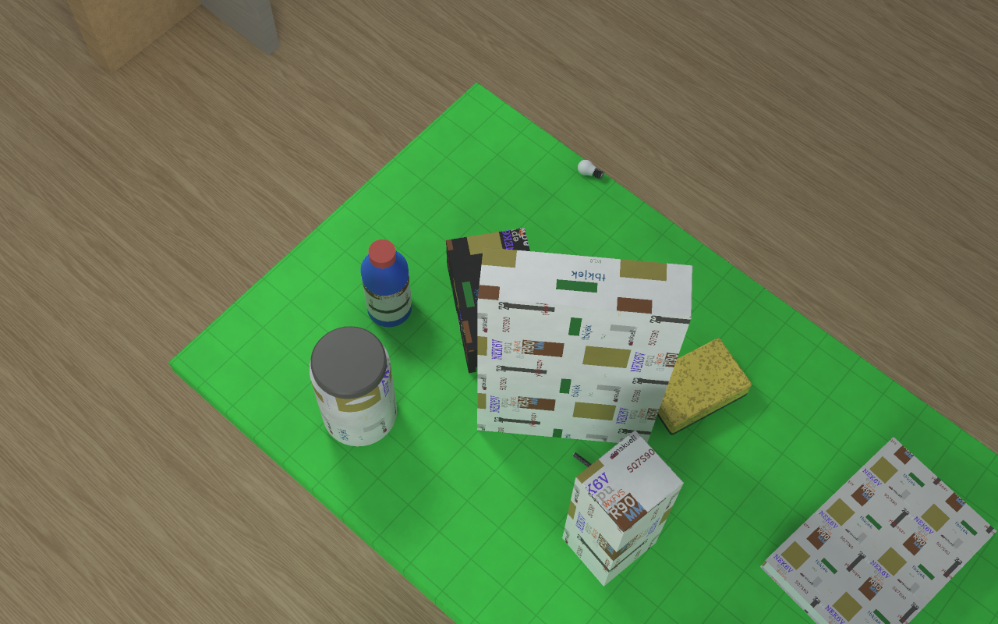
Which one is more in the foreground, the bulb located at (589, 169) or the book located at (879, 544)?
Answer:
In the depth comparison of the bulb located at (589, 169) and the book located at (879, 544), the closer one is the book.
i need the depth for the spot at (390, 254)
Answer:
The depth of the spot at (390, 254) is 134cm.
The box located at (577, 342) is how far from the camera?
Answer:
The box located at (577, 342) is at a depth of 116cm.
